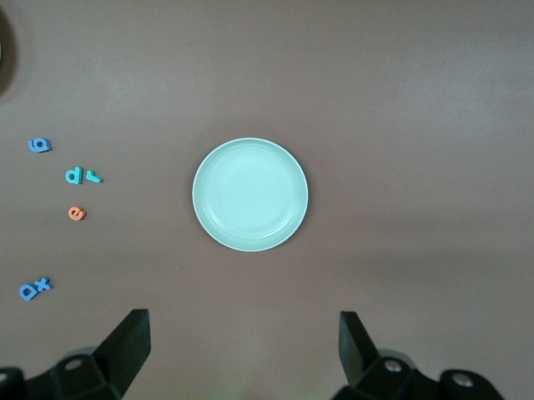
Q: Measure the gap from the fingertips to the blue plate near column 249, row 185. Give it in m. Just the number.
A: 0.416
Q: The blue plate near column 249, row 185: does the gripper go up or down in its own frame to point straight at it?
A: up
